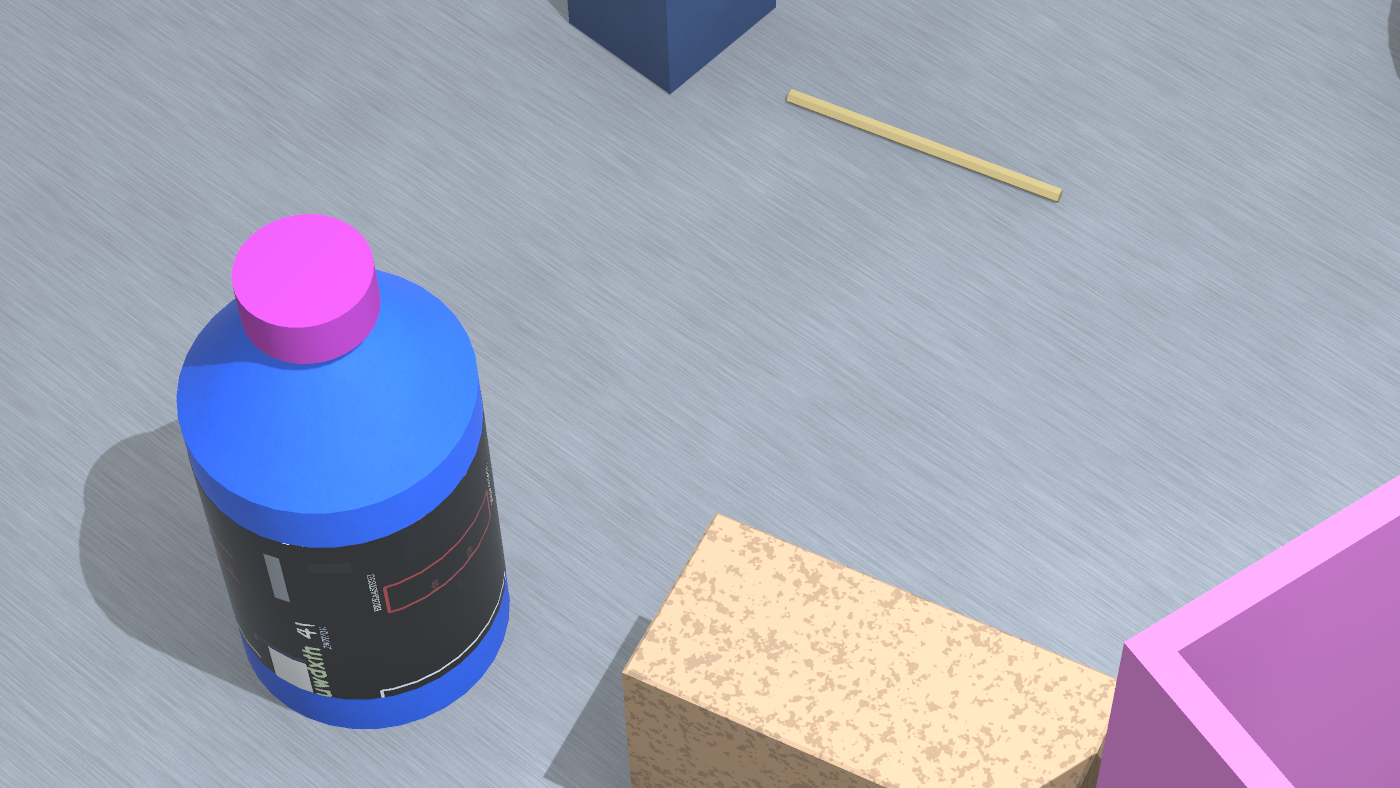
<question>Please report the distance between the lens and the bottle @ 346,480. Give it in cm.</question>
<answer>64.4 centimetres</answer>
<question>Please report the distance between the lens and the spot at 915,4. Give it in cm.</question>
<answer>85.7 centimetres</answer>
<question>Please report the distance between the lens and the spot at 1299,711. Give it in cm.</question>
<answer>60.3 centimetres</answer>
